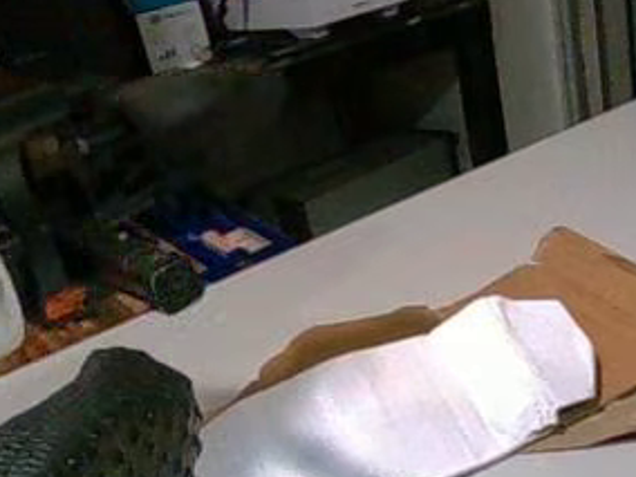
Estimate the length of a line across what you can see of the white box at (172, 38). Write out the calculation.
Real span ≈ 8.7 cm
Edges: (146, 46), (204, 29)
Span in pixels = sqrt((204 - 146)^2 + (46 - 29)^2) = 60 px
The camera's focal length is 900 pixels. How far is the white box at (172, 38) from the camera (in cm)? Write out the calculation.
Distance = focal length * real span / span in pixels = 900 * 8.7 / 60 = 130.5 cm
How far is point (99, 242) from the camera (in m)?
0.234
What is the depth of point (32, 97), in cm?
22.0
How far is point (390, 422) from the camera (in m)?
0.292
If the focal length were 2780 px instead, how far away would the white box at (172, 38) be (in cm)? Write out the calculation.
Distance = focal length * real span / span in pixels = 2780 * 8.7 / 60 = 403.1 cm
